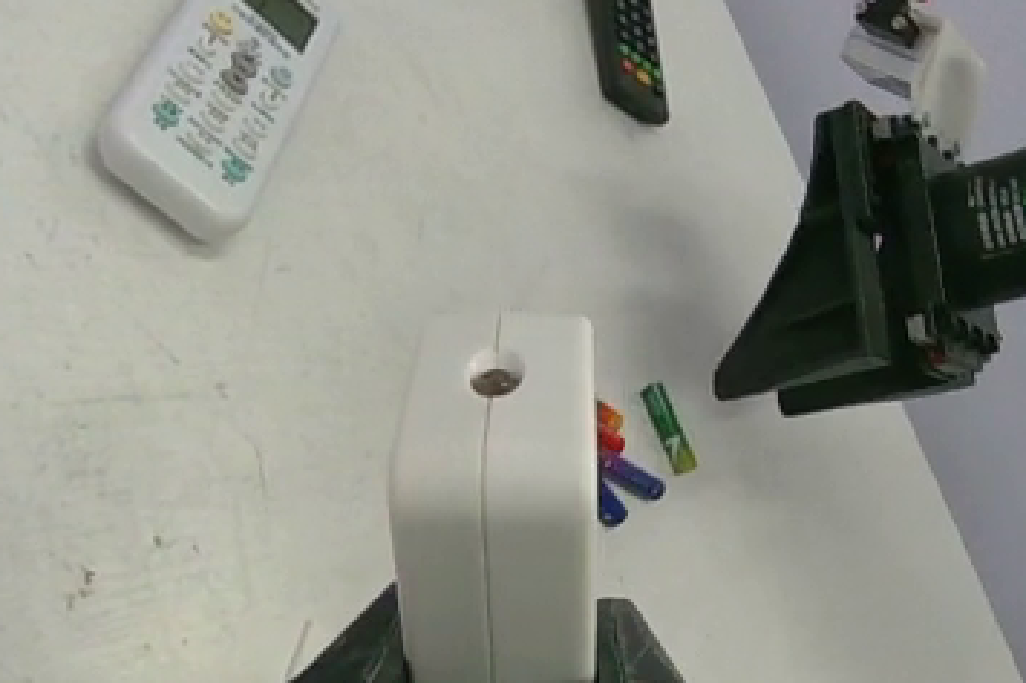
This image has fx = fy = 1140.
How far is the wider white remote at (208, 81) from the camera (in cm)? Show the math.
Actual size ≈ 5.0 cm
Endpoints: (151, 43), (291, 136)
Apparent size = sqrt((291 - 151)^2 + (136 - 43)^2) = 168 px
Distance = focal length * actual size / apparent size = 1140 * 5.0 / 168 = 33.9 cm
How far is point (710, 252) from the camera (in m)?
0.64
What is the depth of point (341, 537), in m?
0.35
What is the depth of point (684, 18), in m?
0.75
